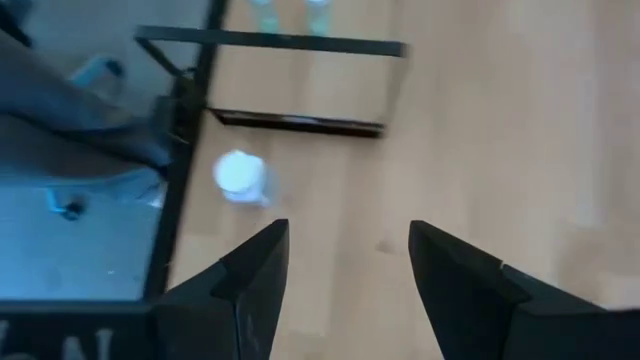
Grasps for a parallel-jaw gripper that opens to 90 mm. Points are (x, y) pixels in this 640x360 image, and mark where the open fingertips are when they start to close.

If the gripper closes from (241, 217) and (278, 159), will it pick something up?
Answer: No

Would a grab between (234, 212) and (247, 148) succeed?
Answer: Yes

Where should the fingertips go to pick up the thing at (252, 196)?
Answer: [[227, 208], [265, 151]]

